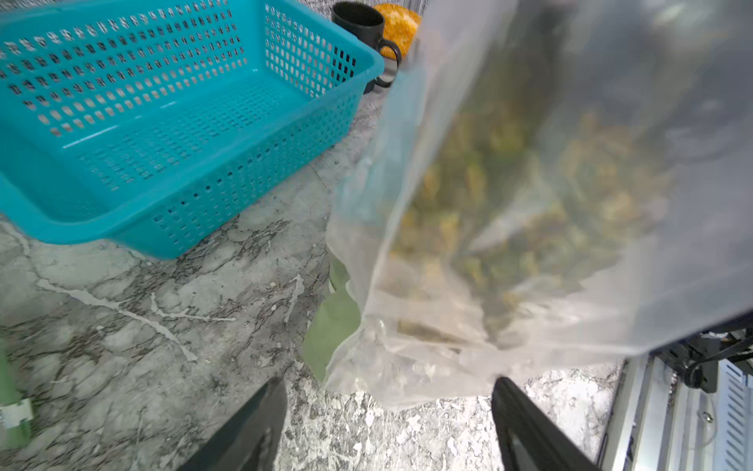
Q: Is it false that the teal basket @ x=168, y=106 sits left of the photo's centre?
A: no
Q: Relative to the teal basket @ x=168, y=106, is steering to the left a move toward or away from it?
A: toward
